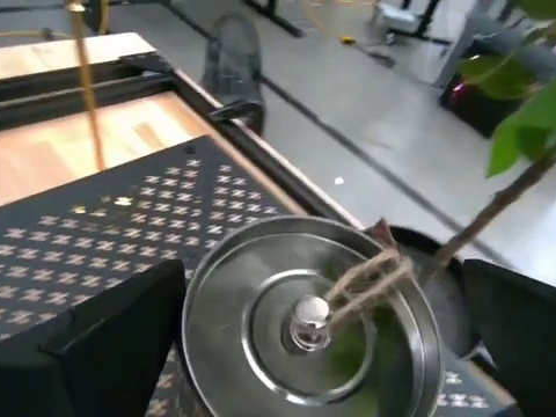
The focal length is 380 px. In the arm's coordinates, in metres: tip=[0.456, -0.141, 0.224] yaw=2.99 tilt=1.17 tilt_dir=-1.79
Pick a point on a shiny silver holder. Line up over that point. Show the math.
Shiny silver holder: pixel (306, 319)
Where the gripper would land: (322, 297)
Error right in the image: about -0.005 m
Error up in the image: about -0.008 m
Image right, in the arm's axes = (cos(yaw), sin(yaw)) = (cos(2.99), sin(2.99)) = (-0.989, 0.151)
Image up, in the arm's axes = (-sin(yaw), cos(yaw)) = (-0.151, -0.989)
Move = error right * image right + error up * image up = -0.005 * (-0.989, 0.151) + (-0.008) * (-0.151, -0.989) = (0.006, 0.007) m
Target = tip + move = (0.456, -0.141) + (0.006, 0.007) = (0.462, -0.134) m
Length of the move = sqrt(0.006^2 + 0.007^2) = 0.009 m
Lined up before moving (within 0.02 m)? 0.009 < 0.02, so yes
